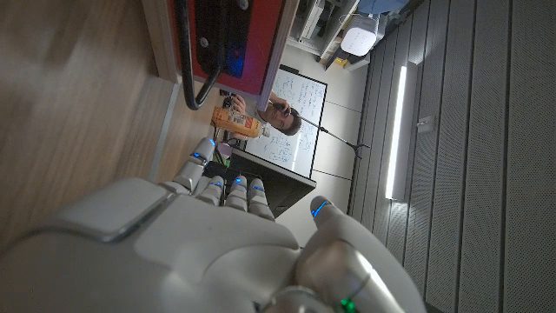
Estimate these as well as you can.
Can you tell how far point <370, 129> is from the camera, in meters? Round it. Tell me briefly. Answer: Its depth is about 2.4 metres.
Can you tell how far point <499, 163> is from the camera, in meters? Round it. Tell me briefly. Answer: Its depth is about 1.1 metres.
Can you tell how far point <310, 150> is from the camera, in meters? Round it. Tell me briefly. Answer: Its depth is about 2.2 metres.
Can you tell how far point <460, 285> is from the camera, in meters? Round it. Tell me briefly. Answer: Its depth is about 1.2 metres.
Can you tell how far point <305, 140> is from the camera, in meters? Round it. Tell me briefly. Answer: Its depth is about 2.2 metres.
